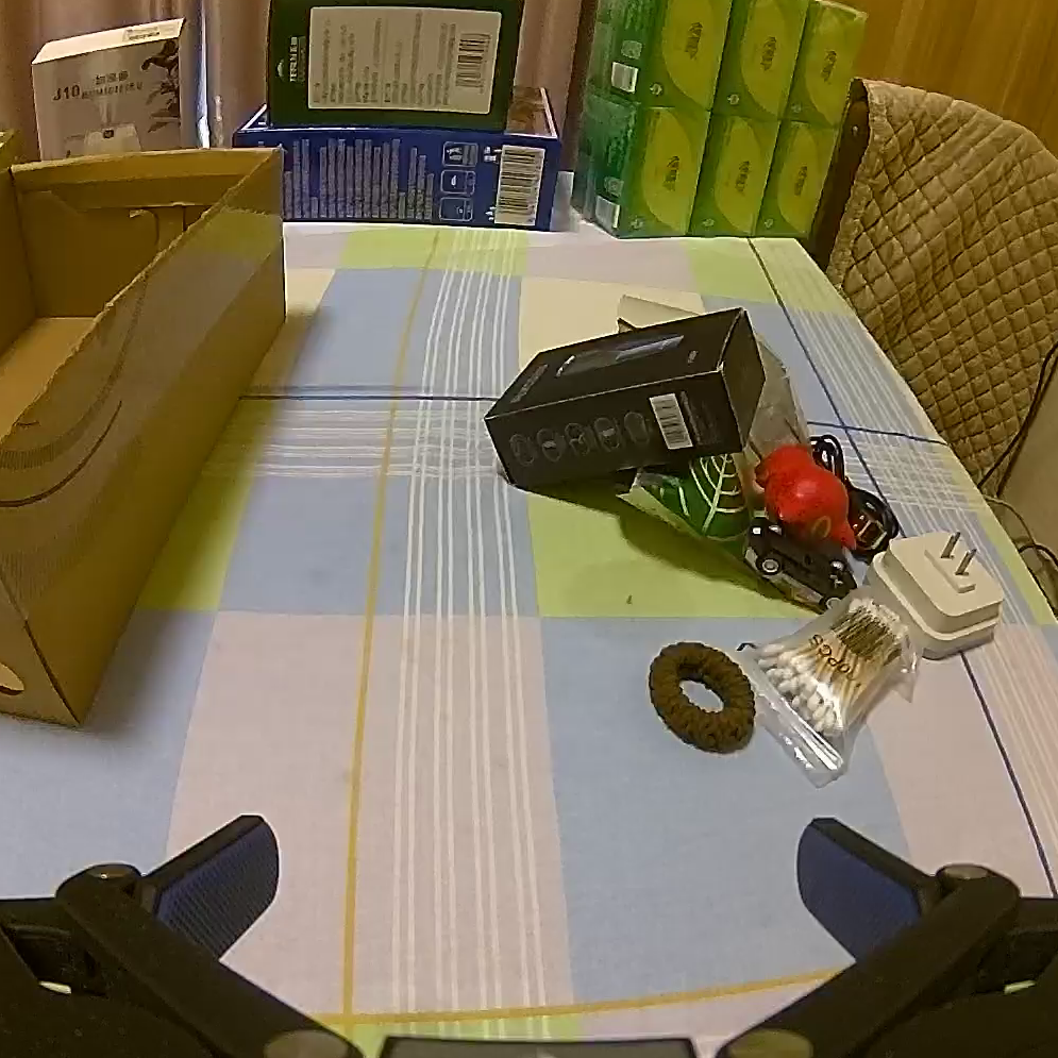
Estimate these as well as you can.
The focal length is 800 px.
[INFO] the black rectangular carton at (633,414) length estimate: 14.5 centimetres
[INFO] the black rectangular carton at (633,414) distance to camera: 35.6 centimetres
